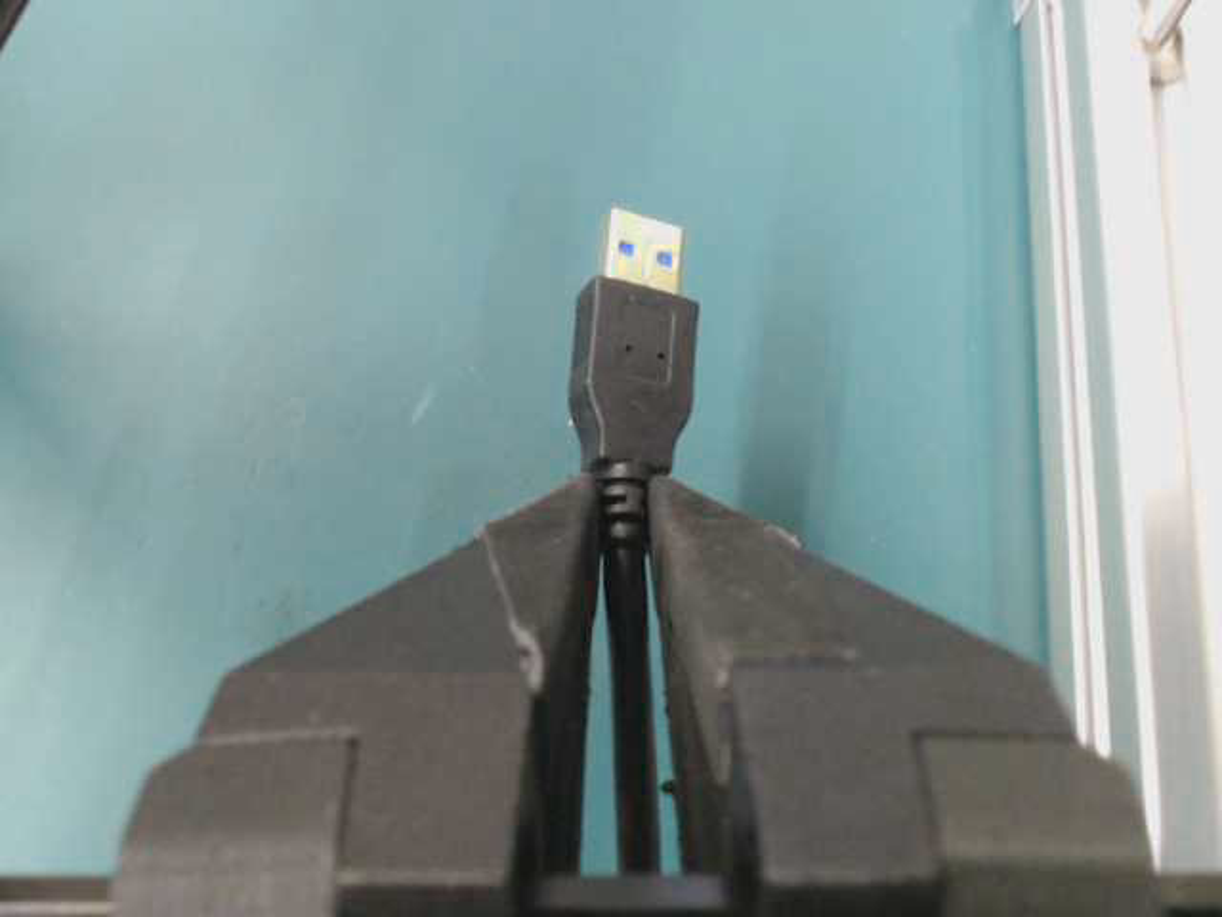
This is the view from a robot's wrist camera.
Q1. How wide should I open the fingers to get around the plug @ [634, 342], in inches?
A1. About 0.6 inches.

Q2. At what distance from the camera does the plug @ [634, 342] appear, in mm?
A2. About 164 millimeters.

